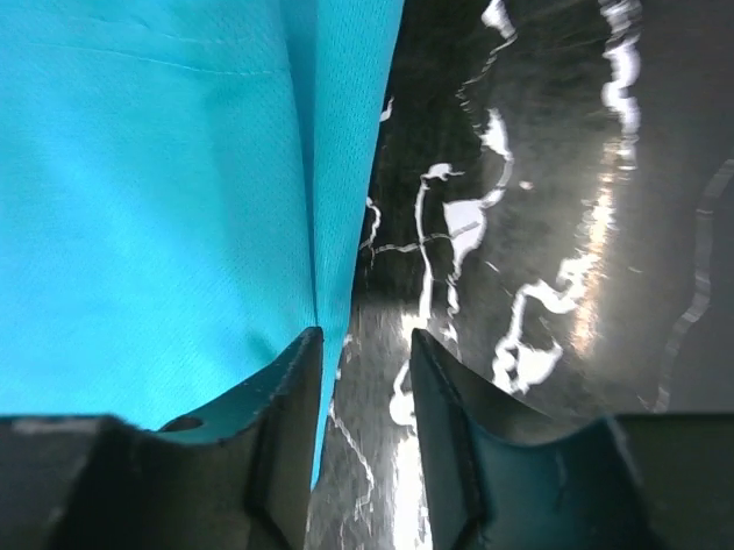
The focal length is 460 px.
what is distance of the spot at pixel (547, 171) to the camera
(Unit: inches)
Approximately 5.8 in.
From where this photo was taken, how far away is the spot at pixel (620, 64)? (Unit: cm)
Approximately 13.4 cm.
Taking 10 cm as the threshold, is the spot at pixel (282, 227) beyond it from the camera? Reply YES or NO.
YES.
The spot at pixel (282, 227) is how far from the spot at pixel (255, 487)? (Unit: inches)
Approximately 3.9 in.
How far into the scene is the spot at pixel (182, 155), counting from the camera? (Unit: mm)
Approximately 140 mm.
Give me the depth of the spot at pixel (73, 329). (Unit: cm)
Approximately 15.8 cm.
